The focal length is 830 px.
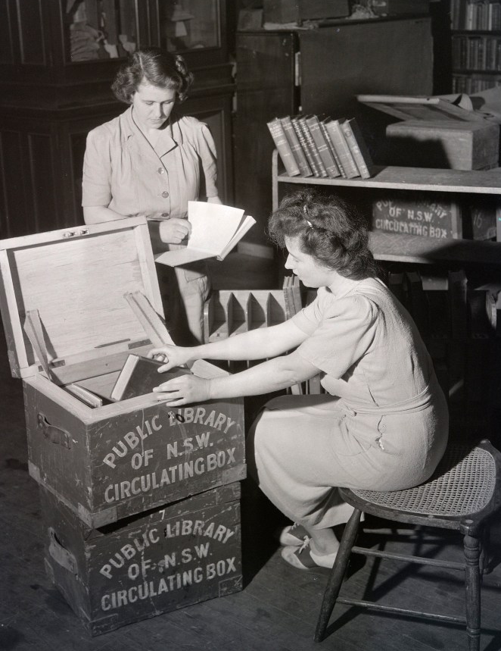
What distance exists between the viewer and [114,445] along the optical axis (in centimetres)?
233

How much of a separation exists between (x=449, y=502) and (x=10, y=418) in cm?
243

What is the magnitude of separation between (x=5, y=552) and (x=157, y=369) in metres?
0.94

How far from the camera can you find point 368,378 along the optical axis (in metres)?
2.39

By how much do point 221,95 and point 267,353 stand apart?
401 centimetres

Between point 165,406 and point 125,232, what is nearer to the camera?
point 165,406

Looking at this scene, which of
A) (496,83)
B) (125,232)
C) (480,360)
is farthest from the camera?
(496,83)

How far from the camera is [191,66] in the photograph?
6009 mm

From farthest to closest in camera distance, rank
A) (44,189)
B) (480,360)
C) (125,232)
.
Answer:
(44,189) > (480,360) > (125,232)

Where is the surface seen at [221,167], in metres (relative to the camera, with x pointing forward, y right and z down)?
(6.35, -0.22, -1.21)

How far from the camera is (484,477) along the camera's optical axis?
8.13 feet

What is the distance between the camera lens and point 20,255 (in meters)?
2.61

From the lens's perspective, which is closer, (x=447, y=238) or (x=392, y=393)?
(x=392, y=393)

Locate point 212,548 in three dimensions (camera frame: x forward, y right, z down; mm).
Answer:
(2656, -122, 712)

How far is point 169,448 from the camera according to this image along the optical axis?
2441 mm

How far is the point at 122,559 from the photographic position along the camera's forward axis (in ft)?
8.19

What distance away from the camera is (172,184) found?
3.27 meters

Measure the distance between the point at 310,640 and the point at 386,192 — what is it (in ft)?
8.65

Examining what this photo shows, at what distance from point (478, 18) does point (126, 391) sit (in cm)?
610

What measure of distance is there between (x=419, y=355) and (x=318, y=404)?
473 millimetres

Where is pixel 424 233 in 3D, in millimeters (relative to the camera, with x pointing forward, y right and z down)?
(4421, 924, -488)

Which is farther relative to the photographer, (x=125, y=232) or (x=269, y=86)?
(x=269, y=86)

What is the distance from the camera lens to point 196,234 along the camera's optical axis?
3081mm
